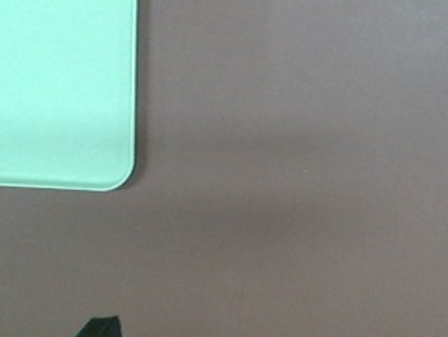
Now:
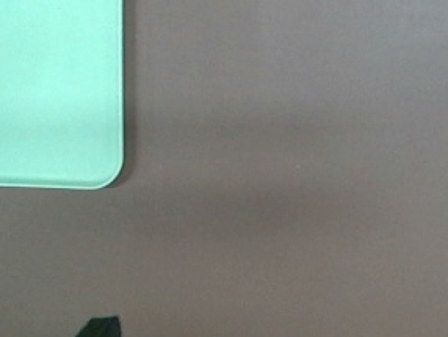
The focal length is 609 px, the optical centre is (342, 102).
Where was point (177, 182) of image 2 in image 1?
[186, 185]
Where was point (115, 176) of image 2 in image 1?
[125, 178]
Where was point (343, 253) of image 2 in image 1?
[348, 257]
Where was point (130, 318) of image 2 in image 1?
[131, 321]
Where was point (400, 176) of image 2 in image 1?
[404, 182]
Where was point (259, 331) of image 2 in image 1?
[263, 334]
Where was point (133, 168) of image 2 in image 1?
[143, 171]
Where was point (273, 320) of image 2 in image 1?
[277, 324]
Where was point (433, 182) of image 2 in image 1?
[436, 189]
